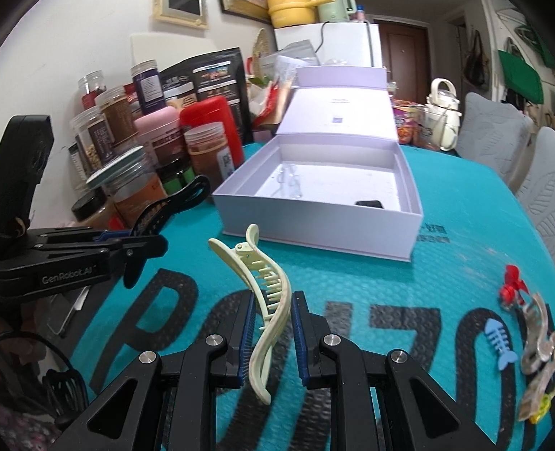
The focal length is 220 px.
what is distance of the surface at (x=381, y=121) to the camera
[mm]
349 mm
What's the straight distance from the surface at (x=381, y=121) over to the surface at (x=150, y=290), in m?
0.451 m
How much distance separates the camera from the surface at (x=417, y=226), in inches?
6.9 in
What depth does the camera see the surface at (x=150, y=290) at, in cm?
21.6 cm
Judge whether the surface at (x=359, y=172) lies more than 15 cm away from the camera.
yep
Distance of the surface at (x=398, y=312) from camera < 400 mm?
yep
